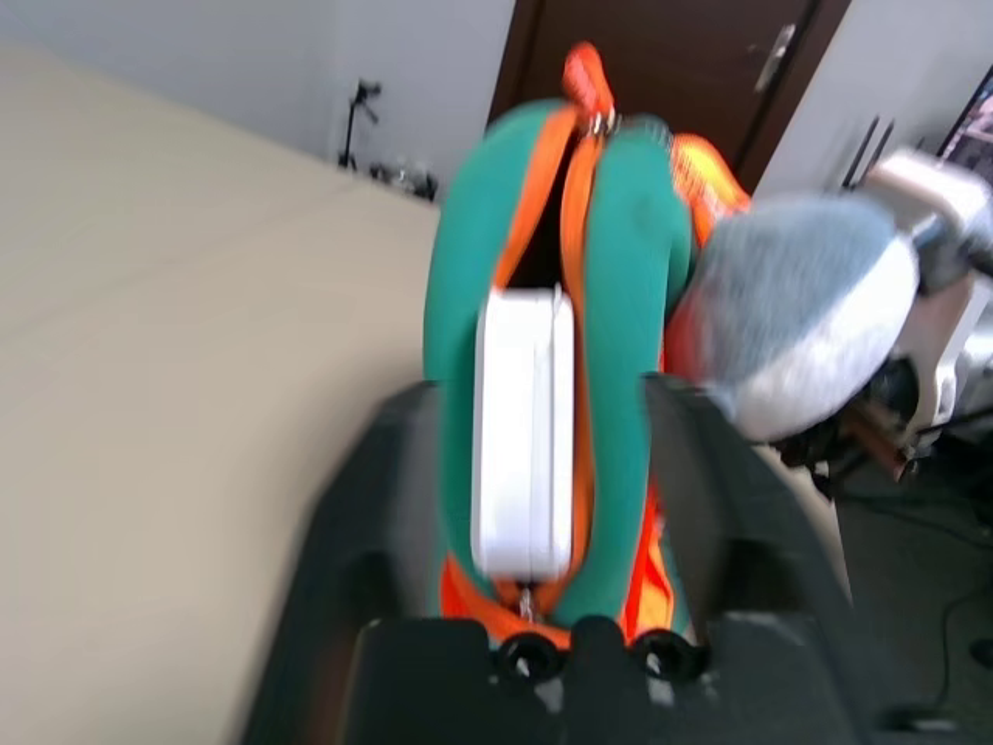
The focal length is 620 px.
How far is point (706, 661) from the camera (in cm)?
6.4
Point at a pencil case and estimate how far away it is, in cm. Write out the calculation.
Position in the image: (622, 342)
Endpoints: (424, 335), (660, 350)
Size in the image = √((660 - 424)² + (350 - 335)²) = 236 px
Real size ≈ 7.5 cm
Depth = focal length · real size / size in the image = 620 · 7.5 / 236 = 19.7 cm
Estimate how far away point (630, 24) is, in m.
1.849
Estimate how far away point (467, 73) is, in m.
2.103
